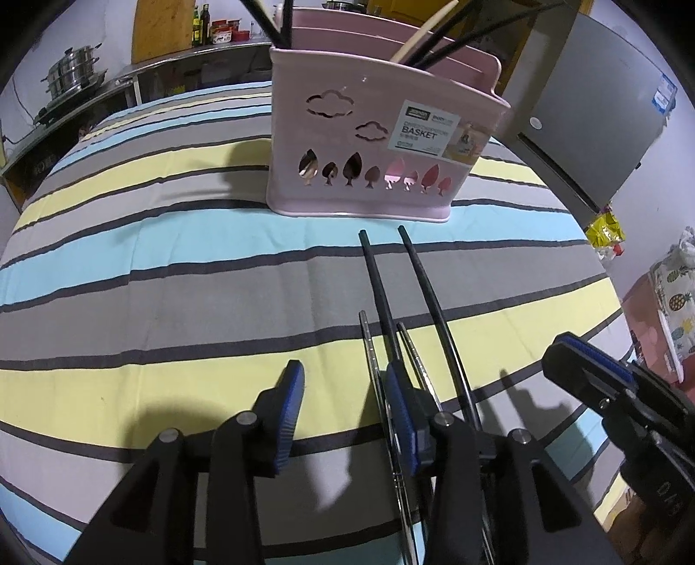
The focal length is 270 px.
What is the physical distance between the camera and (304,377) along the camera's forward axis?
120mm

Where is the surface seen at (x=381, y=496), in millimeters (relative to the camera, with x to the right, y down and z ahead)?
(17, 91, 98)

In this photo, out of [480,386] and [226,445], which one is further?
[480,386]

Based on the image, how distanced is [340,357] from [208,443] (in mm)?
76

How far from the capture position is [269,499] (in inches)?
3.55

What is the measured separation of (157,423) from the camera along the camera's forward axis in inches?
3.71

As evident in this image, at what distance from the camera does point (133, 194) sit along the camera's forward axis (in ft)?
0.516

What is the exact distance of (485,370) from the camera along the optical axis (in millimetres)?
139

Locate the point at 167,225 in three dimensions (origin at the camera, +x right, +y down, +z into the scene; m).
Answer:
(-0.119, -0.050, 0.148)

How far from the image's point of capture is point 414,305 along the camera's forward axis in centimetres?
15.2

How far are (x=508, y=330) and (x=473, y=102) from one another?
0.147m

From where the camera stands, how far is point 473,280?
17.1 centimetres

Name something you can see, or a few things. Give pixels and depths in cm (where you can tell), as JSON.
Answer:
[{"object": "pink utensil basket", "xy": [369, 143], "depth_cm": 13.6}, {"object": "grey fridge", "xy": [586, 121]}]

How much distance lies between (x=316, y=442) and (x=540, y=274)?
22.1cm

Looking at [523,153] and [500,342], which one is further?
[523,153]

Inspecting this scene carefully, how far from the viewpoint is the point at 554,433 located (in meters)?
0.123

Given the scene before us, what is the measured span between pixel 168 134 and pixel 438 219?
291 mm

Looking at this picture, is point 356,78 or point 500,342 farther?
point 500,342
